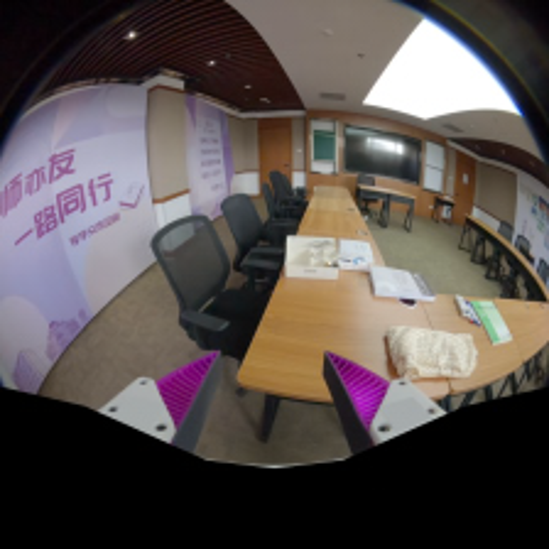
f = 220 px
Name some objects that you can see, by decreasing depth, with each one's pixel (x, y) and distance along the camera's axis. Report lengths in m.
- wooden door: [273, 133], 5.006 m
- large black screen: [368, 150], 4.583 m
- black mesh office chair: [366, 199], 4.238 m
- purple banner: [209, 158], 3.537 m
- black mesh office chair: [283, 197], 2.720 m
- black mesh office chair: [278, 212], 2.359 m
- black mesh office chair: [251, 229], 1.723 m
- black mesh office chair: [189, 251], 1.075 m
- white book: [356, 256], 0.972 m
- white box: [307, 256], 0.898 m
- white book: [386, 283], 0.781 m
- cream fabric pouch: [415, 351], 0.448 m

